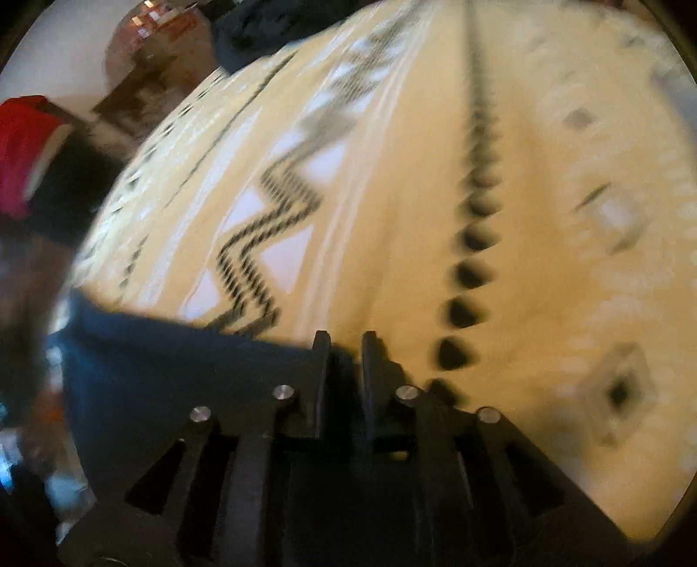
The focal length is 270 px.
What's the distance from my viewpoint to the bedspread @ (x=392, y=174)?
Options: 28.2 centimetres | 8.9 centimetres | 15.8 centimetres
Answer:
15.8 centimetres
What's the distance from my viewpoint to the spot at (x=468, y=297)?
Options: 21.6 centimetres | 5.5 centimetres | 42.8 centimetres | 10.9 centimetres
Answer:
10.9 centimetres
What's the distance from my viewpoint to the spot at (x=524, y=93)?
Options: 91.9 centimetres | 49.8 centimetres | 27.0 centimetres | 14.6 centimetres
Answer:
14.6 centimetres
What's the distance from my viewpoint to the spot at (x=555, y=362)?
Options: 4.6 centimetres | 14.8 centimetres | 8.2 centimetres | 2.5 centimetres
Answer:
8.2 centimetres
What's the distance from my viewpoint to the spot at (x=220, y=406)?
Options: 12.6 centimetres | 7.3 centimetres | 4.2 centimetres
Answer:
12.6 centimetres
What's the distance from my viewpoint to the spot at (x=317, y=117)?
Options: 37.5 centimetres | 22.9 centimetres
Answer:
22.9 centimetres
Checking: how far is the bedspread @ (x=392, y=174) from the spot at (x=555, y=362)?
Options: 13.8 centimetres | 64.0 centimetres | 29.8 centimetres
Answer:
13.8 centimetres
